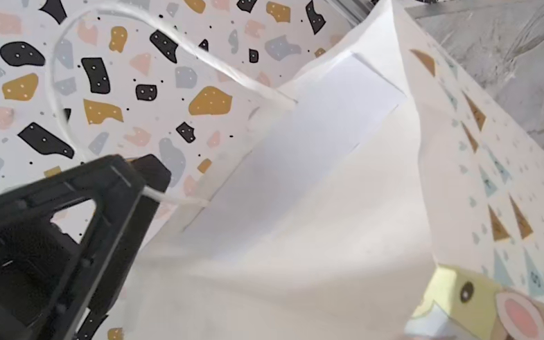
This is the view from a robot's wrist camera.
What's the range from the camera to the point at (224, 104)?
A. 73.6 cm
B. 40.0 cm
A

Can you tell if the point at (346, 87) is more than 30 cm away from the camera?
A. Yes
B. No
B

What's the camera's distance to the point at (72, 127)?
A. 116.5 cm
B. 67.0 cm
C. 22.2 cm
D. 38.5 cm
B

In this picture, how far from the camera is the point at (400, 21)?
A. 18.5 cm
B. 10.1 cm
A

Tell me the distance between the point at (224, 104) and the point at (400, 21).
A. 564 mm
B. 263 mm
A

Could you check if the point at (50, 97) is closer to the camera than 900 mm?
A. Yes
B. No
A

